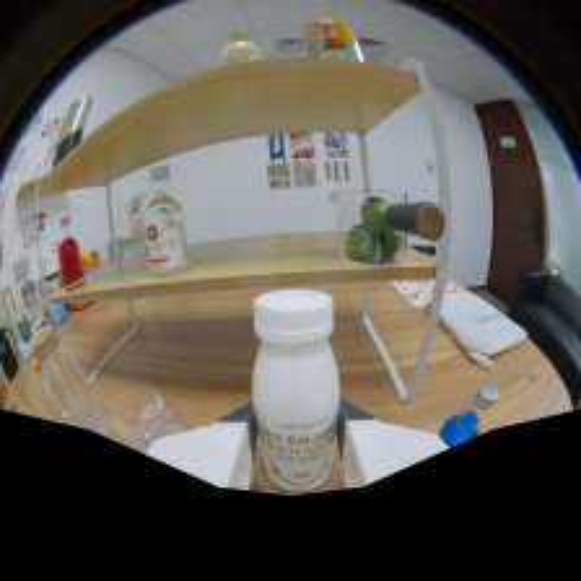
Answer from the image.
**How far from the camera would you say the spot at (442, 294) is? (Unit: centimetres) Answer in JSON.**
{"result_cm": 15.5}

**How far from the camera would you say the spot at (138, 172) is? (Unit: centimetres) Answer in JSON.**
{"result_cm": 123.7}

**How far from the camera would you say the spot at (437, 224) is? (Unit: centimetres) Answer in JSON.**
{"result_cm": 9.3}

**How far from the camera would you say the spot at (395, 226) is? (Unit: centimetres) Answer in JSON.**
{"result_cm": 12.2}

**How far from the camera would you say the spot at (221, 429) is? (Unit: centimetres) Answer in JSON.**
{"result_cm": 8.4}

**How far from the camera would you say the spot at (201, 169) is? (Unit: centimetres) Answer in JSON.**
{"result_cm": 172.8}

